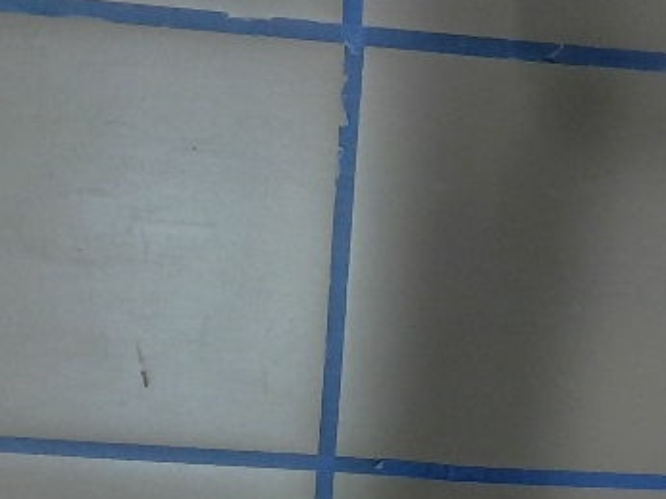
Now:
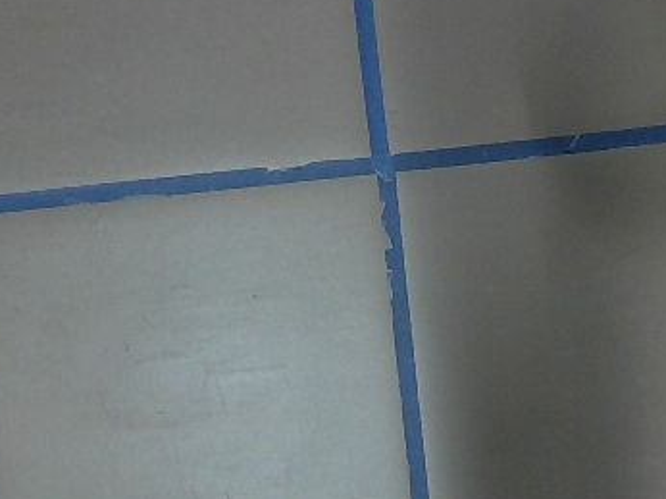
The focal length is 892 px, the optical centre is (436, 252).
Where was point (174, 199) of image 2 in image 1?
[122, 27]
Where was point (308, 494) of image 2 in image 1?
[220, 356]
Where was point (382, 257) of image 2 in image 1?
[335, 132]
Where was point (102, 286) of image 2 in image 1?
[33, 106]
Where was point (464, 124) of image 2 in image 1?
[447, 8]
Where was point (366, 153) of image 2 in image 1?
[337, 19]
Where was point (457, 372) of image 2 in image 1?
[391, 264]
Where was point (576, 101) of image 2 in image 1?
[569, 7]
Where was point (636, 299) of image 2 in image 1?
[585, 224]
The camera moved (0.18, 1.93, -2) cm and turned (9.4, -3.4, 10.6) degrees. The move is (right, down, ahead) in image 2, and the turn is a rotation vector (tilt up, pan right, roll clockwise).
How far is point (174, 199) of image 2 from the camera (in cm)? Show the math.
Same point in image 1: (122, 27)
Lens distortion: small
Without the rotation = (122, 27) rotated by (-9.4, 3.4, -10.6) degrees = (165, 234)
Disparity in y = 234 − 199 = 35 px
Pixels from centre = 234 − 252 = -18 px
Depth = (focal length × move down − pixels from centre × move ahead) / disparity = (892 × 1.93 − (-18) × (-2)) / 35 = (1721.56 − 36) / 35 = 1685.56 / 35 = 48.2 cm
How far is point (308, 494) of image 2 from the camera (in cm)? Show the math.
Same point in image 1: (220, 356)
Lens distortion: small
Without the rotation = (220, 356) rotated by (-9.4, 3.4, -10.6) degrees = (305, 540)
Disparity in y = 540 − 494 = 46 px
Pixels from centre = 540 − 252 = 288 px
Depth = (focal length × move down − pixels from centre × move ahead) / disparity = (892 × 1.93 − 288 × (-2)) / 46 = (1721.56 − (-576)) / 46 = 2297.56 / 46 = 49.9 cm
